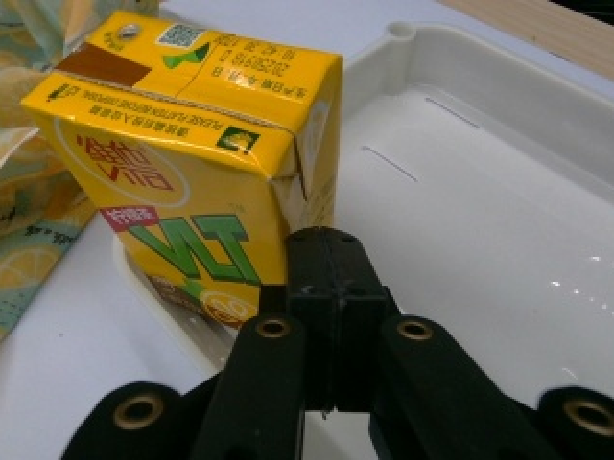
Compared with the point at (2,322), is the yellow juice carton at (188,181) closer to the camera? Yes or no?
Yes.
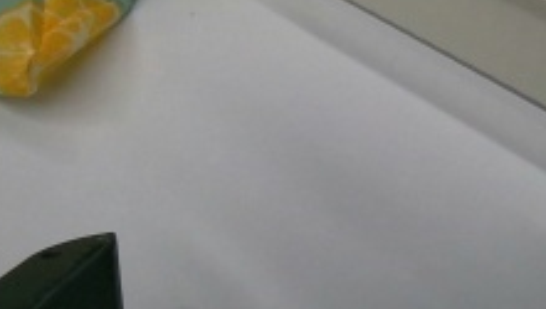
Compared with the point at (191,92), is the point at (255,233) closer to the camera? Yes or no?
Yes.
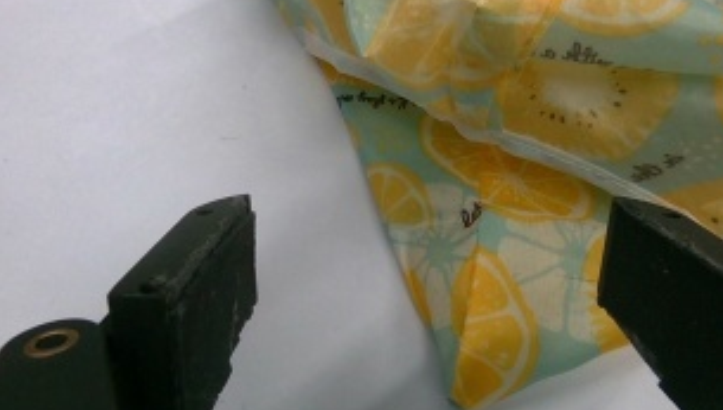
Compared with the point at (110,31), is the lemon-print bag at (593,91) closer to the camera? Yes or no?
Yes.
